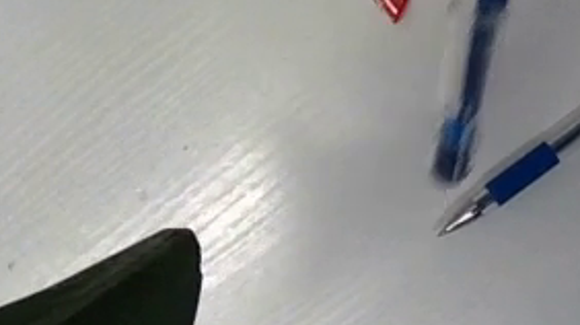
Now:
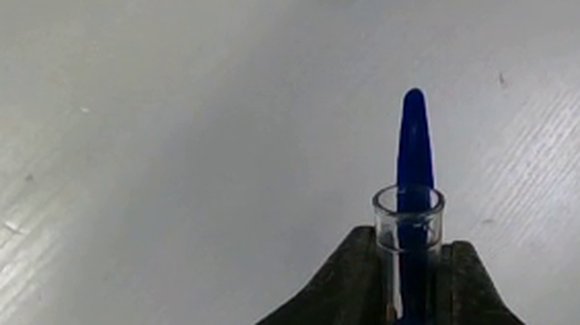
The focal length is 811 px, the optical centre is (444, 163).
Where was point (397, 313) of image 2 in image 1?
moved
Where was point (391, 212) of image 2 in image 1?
moved
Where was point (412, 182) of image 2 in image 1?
moved
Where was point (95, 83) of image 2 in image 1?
hidden
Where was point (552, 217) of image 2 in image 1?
out of view
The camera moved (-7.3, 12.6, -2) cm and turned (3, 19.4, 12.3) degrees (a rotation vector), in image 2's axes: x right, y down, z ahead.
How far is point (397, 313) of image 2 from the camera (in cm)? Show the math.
Same point in image 1: it moved, so can't triangulate
Depth ≈ 12.7 cm
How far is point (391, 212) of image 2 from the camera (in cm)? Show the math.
Same point in image 1: it moved, so can't triangulate
Depth ≈ 12.5 cm
